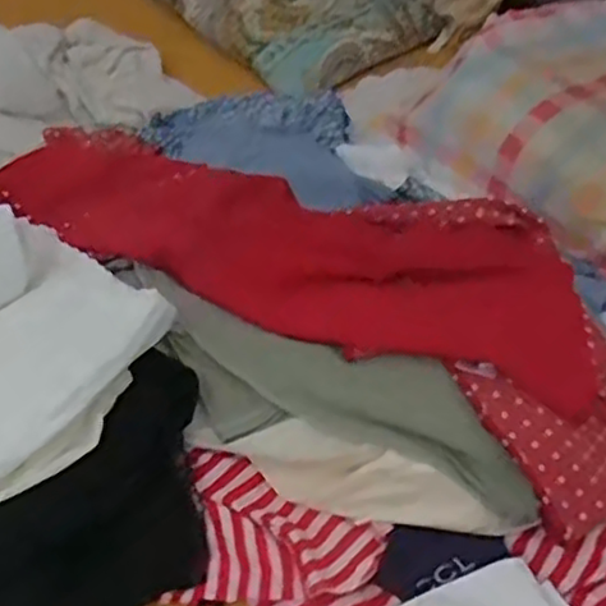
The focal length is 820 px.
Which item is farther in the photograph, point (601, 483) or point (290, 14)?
point (290, 14)

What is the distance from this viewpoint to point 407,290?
64.1cm

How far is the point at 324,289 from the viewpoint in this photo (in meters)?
0.656

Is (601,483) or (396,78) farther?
(396,78)

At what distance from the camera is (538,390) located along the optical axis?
59.2cm

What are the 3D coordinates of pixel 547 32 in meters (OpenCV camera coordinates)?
(0.251, -0.277, 0.874)

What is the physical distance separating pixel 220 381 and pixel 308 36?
20.96 inches

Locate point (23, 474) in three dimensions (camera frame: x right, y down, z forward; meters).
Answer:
(-0.181, 0.111, 0.516)

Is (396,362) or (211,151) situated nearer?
(396,362)

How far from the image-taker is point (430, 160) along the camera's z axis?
874 mm

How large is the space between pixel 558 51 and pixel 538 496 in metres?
0.508

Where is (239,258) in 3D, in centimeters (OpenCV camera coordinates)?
(-5.2, -3.6, 66.8)

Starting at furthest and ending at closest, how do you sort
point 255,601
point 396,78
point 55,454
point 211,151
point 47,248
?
point 396,78
point 211,151
point 47,248
point 255,601
point 55,454

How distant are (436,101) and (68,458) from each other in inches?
21.93

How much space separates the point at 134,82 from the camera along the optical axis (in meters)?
0.969

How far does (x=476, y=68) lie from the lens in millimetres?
854

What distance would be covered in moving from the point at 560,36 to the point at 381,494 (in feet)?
1.777

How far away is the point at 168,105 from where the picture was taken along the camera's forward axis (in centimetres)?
97.0

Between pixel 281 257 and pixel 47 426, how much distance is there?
0.239 m

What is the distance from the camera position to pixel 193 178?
719 mm

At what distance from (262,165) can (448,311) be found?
281 millimetres

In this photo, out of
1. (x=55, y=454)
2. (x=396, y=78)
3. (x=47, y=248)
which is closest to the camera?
(x=55, y=454)

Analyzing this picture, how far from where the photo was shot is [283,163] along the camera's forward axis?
0.813m
